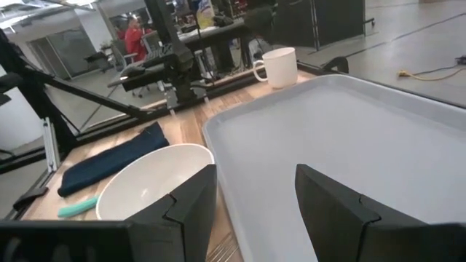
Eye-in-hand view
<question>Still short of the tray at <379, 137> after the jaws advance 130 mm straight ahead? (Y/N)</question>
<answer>Y</answer>
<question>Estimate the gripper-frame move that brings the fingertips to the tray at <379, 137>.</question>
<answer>Right 213 mm; down 78 mm; forward 241 mm</answer>
